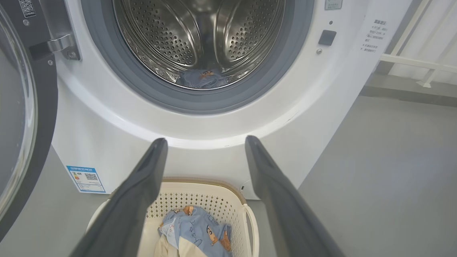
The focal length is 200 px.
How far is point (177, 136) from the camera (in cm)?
40.2
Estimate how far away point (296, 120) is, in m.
0.365
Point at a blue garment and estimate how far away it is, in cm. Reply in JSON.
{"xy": [190, 224], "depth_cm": 40.8}
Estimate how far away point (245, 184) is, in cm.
48.5
